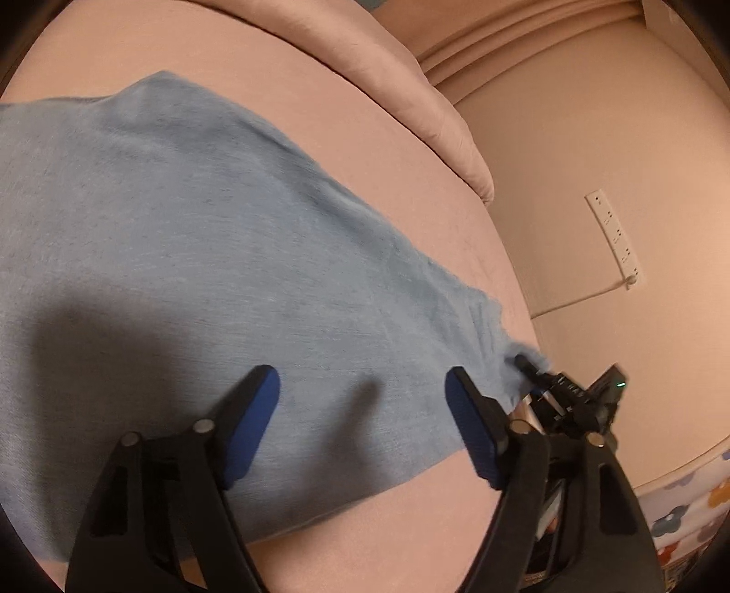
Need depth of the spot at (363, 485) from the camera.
11.4 cm
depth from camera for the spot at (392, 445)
13.9 cm
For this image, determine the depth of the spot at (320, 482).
10.1 cm
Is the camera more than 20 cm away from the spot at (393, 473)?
nope
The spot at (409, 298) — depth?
21.0 cm
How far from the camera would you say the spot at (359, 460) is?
12.0 cm
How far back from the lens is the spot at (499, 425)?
7.6 cm
